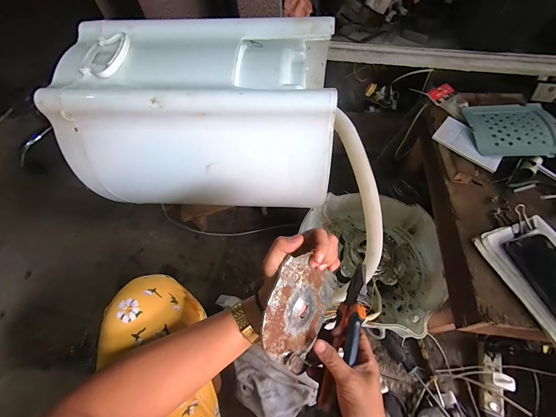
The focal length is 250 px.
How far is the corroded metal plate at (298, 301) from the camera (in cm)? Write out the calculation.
Opposite edges: (311, 253), (273, 358)
Real size ≈ 14.0 cm
Apparent size = √((311 - 273)² + (358 - 253)²) = 112 px
Distance from the camera = focal length · real size / apparent size = 250 · 14.0 / 112 = 31.2 cm
